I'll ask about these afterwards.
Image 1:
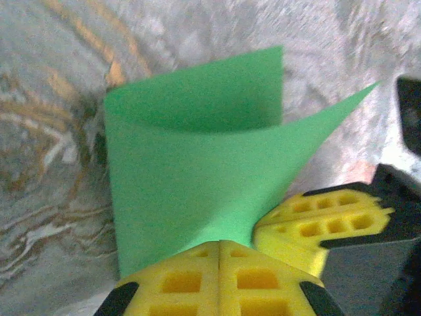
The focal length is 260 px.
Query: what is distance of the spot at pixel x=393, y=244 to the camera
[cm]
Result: 10.5 cm, roughly.
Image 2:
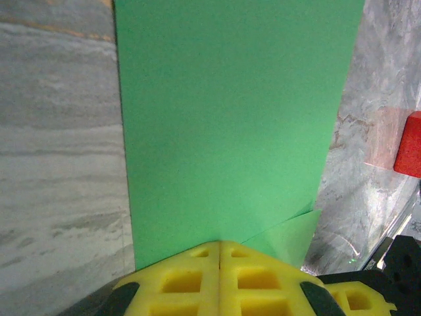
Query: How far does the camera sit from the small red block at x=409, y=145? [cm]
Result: About 25.4 cm.
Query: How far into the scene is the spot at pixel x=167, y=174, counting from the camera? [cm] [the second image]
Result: Around 6.8 cm.
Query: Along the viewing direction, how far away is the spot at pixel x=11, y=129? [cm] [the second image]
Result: Estimated at 4.3 cm.
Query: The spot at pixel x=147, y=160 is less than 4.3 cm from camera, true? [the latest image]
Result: no
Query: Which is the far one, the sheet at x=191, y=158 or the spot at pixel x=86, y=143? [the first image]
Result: That's the sheet at x=191, y=158.
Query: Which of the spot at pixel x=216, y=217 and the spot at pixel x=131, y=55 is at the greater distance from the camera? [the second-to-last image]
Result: The more distant is the spot at pixel x=216, y=217.
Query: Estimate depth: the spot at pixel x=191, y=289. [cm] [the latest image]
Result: It's roughly 7.2 cm from the lens.
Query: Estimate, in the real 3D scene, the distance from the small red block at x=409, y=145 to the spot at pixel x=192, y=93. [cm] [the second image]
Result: About 27.5 cm, straight-line.
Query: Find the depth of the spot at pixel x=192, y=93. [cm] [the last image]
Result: 6.6 cm or so.
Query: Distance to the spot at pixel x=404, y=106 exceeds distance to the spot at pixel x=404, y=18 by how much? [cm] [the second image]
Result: Roughly 6.8 cm farther from the camera.
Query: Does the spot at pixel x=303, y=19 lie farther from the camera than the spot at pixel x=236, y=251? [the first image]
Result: yes
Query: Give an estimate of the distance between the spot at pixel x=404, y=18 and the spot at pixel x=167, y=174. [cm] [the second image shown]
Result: About 18.5 cm, straight-line.
